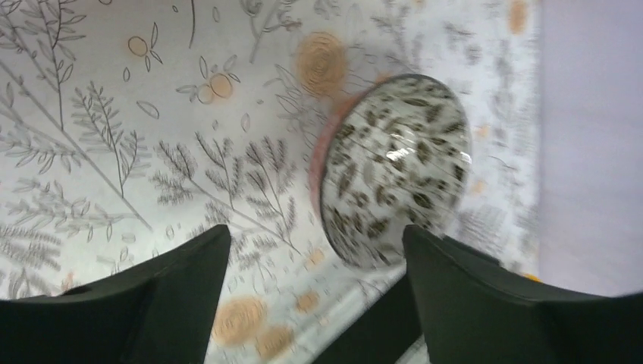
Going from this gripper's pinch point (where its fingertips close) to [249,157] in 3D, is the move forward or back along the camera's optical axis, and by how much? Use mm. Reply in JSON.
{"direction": "forward", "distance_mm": 49}

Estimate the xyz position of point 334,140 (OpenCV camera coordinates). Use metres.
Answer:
(0.007, -0.030, 0.218)

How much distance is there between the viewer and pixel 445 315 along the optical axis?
0.096 metres

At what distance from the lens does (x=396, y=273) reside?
30.1 centimetres

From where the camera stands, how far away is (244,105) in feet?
0.618

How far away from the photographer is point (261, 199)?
21.0 centimetres

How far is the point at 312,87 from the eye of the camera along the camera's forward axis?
20.8 cm

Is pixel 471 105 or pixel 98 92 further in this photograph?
pixel 471 105

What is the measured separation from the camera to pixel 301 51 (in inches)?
7.79

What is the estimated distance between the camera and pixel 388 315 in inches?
9.56

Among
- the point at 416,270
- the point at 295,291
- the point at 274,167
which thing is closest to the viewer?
the point at 416,270

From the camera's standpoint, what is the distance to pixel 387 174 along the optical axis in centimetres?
24.2

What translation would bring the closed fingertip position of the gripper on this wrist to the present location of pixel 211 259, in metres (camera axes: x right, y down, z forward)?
(-0.038, 0.008, -0.032)

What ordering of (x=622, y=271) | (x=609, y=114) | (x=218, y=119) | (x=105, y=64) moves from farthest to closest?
(x=622, y=271), (x=609, y=114), (x=218, y=119), (x=105, y=64)

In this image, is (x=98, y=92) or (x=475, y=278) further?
(x=98, y=92)

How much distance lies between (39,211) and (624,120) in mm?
446

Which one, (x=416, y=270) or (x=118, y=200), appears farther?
(x=118, y=200)

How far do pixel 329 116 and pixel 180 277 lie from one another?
154 mm

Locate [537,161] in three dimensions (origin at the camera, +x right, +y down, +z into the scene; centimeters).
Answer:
(25.4, -2.9, 38.3)

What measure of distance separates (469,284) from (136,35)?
174 millimetres

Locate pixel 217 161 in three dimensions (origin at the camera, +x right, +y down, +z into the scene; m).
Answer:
(-0.061, -0.014, 0.189)

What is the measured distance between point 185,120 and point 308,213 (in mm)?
102

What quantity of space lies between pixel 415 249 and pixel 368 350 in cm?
13.8

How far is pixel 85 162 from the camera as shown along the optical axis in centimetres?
15.6

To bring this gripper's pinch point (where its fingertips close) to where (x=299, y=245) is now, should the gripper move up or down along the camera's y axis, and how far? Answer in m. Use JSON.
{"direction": "down", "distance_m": 0.025}

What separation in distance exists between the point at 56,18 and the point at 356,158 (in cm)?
17.3

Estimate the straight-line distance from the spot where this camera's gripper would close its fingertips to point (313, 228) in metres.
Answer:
0.090
